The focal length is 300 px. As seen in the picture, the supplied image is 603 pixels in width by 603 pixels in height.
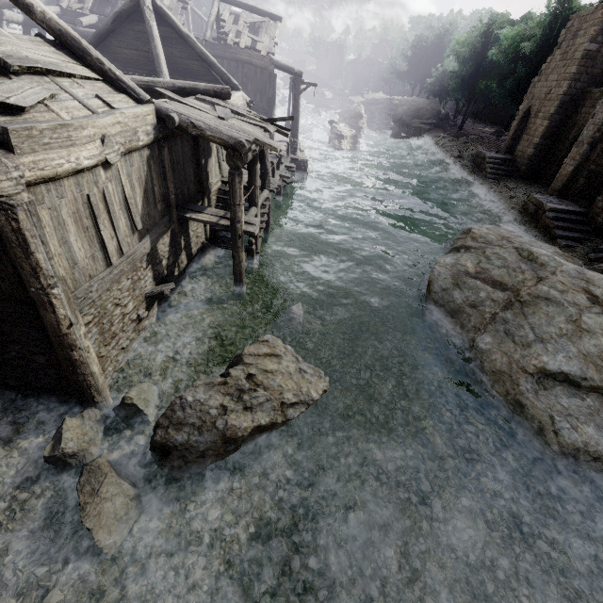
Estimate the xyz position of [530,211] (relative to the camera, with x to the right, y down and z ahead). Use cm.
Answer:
(1508, -591, 1981)

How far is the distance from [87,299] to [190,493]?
180 inches

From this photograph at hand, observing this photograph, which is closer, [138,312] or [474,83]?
[138,312]

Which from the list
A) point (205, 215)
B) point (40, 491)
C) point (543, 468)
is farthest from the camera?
point (205, 215)

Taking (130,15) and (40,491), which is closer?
(40,491)

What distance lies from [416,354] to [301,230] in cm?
939

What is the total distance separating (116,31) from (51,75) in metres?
12.2

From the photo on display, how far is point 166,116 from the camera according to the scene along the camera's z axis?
26.0 ft

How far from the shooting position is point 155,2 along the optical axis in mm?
13344

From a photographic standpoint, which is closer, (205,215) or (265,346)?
(265,346)

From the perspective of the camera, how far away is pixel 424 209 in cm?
2128

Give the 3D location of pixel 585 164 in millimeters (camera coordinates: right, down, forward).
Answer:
(18005, -8689, 19109)

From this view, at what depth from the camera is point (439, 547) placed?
6.01m

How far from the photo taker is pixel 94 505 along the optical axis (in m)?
5.24

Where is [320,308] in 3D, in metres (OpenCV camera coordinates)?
(0.74, 0.27, 11.52)

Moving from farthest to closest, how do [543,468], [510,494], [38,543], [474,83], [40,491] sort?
[474,83], [543,468], [510,494], [40,491], [38,543]

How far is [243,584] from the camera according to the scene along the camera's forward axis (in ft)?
17.2

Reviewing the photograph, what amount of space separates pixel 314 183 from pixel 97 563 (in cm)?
2334

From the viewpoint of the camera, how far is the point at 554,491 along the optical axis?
23.3 ft

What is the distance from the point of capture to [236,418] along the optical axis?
6051 millimetres

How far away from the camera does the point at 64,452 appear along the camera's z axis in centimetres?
581

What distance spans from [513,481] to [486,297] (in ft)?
17.6

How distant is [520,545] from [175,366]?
889 centimetres
